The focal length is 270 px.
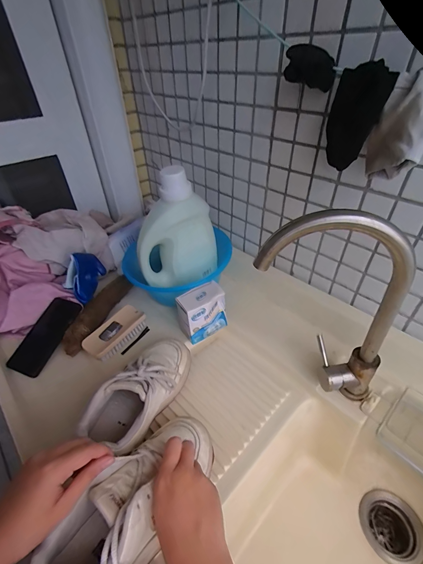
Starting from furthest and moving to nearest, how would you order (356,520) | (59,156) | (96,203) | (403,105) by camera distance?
1. (96,203)
2. (59,156)
3. (356,520)
4. (403,105)

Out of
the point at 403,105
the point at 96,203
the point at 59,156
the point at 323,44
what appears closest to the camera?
the point at 403,105

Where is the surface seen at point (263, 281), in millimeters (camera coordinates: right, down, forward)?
(128, -1, 670)

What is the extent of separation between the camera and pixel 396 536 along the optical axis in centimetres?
52.1

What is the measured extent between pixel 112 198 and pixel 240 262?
0.50m

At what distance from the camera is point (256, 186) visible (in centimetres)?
61.6

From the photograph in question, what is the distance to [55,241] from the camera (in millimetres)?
613

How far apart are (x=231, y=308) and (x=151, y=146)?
566 millimetres

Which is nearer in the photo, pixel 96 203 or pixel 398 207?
pixel 398 207

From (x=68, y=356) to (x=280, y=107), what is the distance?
628mm

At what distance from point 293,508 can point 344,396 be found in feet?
0.79

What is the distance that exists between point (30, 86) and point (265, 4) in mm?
535

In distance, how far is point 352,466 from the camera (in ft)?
1.83

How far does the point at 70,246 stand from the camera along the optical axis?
634mm

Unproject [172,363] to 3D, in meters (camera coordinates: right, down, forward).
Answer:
(-0.069, 0.144, 0.479)

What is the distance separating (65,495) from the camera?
0.27 meters

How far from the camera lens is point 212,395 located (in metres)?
0.50

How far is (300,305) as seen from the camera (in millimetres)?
625

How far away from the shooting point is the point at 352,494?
1.742ft

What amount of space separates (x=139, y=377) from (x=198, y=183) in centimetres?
54.0

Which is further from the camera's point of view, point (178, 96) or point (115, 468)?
point (178, 96)

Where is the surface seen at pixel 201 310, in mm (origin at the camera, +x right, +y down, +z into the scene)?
(-20, 54, 521)

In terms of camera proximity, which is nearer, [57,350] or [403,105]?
[403,105]
